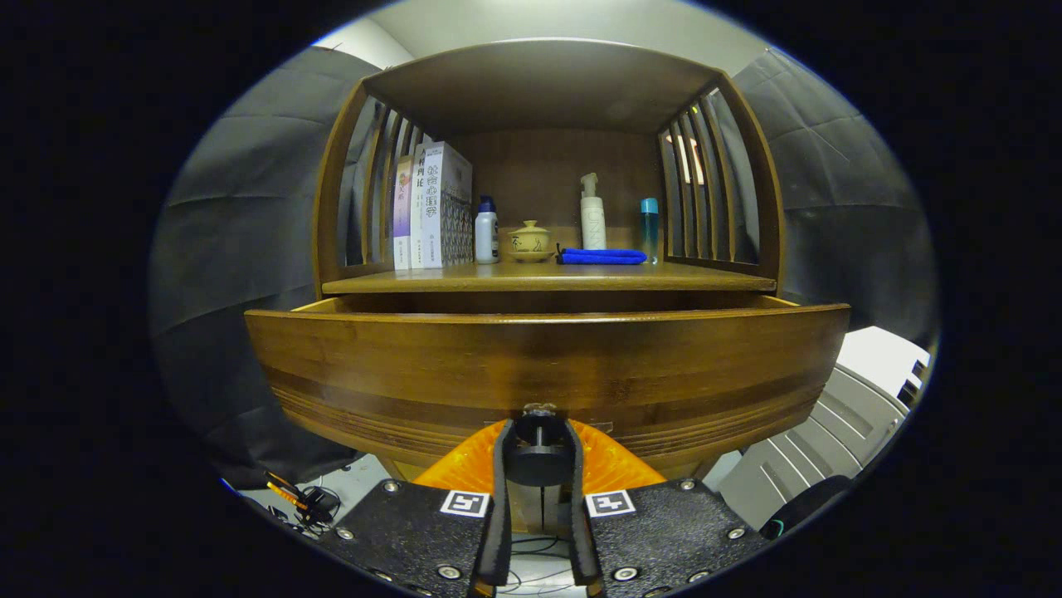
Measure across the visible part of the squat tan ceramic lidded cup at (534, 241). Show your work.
Real size ≈ 7.1 cm
Opposite edges: (509, 241), (550, 241)
Size in the image = 550 - 509 = 41 px
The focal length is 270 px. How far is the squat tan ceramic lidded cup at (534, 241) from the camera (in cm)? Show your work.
Depth = focal length * real size / size in the image = 270 * 7.1 / 41 = 46.8 cm
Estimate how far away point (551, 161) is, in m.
0.52
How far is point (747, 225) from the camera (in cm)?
27.2
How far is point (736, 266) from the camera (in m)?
0.30
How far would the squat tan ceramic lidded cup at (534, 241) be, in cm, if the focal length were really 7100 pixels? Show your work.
Depth = focal length * real size / size in the image = 7100 * 7.1 / 41 = 1229.5 cm
